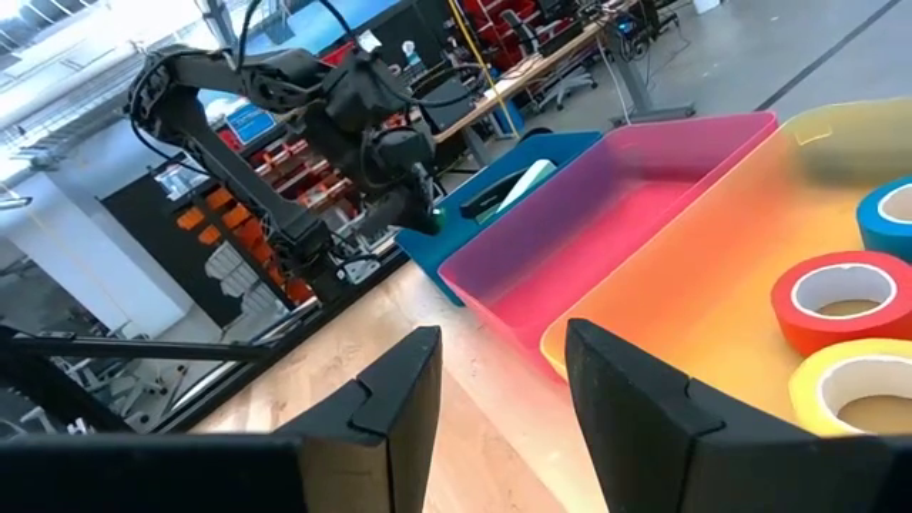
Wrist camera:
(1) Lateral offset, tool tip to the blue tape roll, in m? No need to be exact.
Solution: The side offset from the fingertips to the blue tape roll works out to 0.22 meters right.
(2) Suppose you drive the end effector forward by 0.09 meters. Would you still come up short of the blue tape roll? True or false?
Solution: True.
